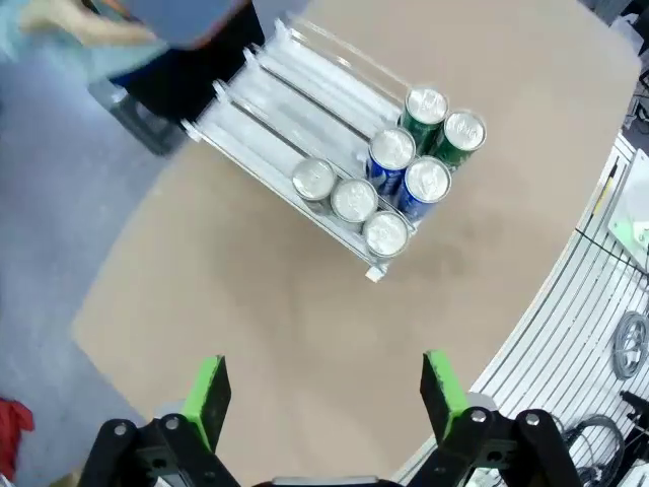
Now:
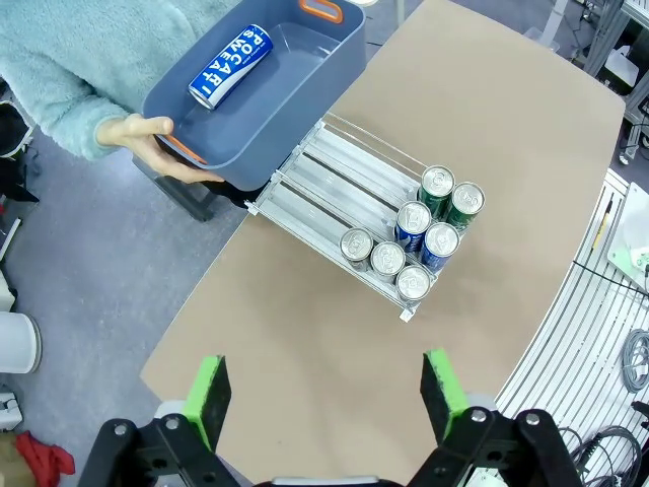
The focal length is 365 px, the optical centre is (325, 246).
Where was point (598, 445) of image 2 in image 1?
[580, 434]
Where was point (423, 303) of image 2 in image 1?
[397, 261]
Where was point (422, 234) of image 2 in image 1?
[401, 171]
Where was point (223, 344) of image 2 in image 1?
[154, 298]
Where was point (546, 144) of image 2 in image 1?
[554, 87]
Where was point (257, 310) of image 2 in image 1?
[192, 259]
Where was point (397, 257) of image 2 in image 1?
[366, 199]
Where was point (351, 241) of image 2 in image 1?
[307, 175]
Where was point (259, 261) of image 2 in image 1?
[198, 198]
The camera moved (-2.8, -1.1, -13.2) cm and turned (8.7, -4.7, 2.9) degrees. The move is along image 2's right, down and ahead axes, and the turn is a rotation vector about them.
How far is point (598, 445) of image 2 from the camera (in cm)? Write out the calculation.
Match in image 1: (580, 434)
Lens distortion: too large to triangulate
Depth by eye ~ 59.7 cm
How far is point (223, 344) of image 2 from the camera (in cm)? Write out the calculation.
Match in image 1: (154, 298)
Lens distortion: too large to triangulate
Depth by eye ~ 68.0 cm
